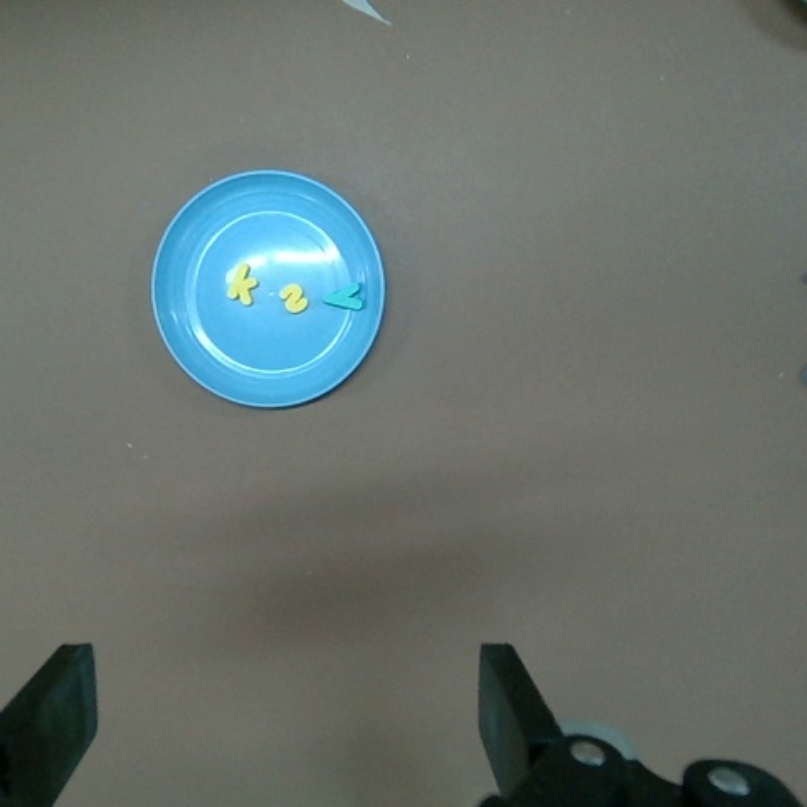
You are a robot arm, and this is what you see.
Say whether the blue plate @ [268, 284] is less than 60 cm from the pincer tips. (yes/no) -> Yes
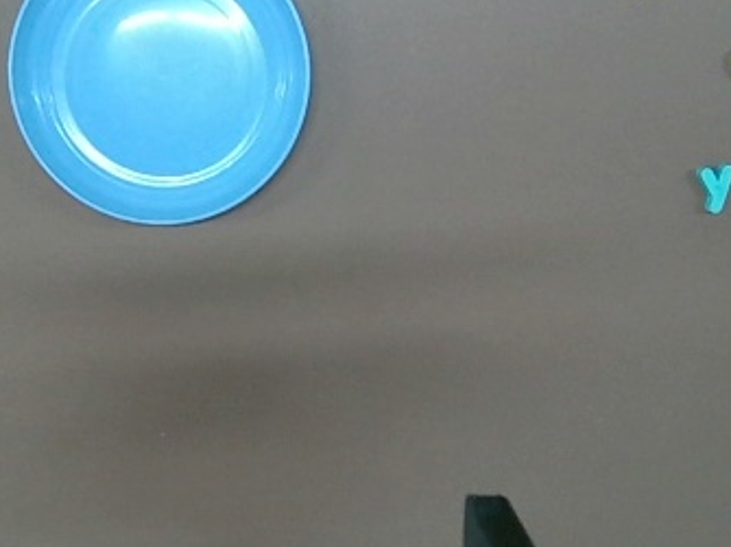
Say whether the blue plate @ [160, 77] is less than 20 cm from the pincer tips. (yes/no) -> No
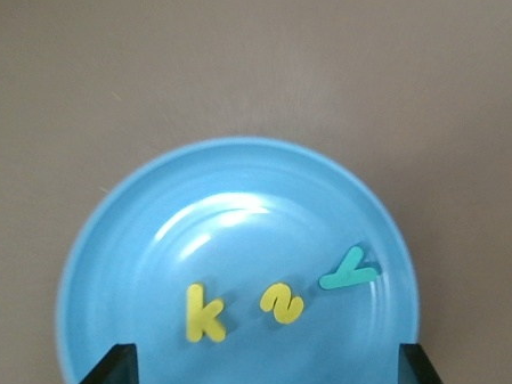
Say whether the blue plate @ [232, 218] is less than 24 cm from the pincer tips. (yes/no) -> Yes
